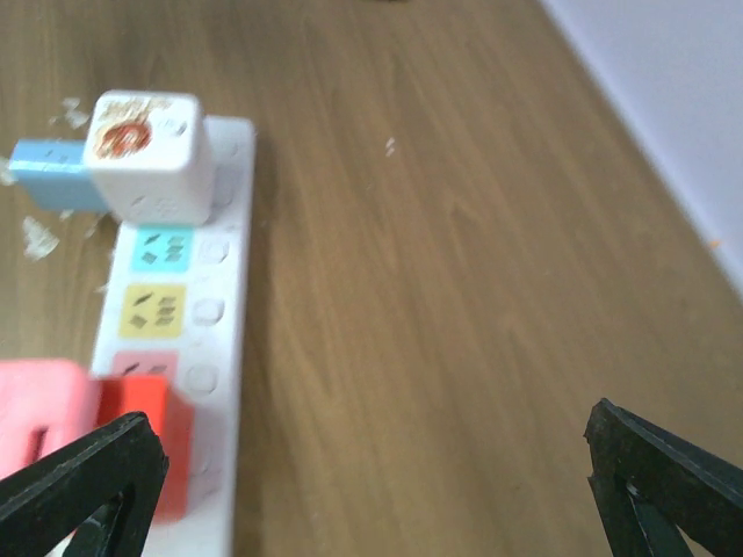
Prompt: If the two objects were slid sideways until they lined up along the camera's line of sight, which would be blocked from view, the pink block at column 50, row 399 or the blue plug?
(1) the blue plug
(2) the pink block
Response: (1) the blue plug

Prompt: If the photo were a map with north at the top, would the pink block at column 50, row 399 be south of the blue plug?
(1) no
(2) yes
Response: (2) yes

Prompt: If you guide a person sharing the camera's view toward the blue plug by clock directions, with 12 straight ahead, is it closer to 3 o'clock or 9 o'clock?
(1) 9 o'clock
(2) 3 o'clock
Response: (1) 9 o'clock

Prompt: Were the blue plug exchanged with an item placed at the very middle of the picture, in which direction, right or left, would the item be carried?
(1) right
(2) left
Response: (2) left

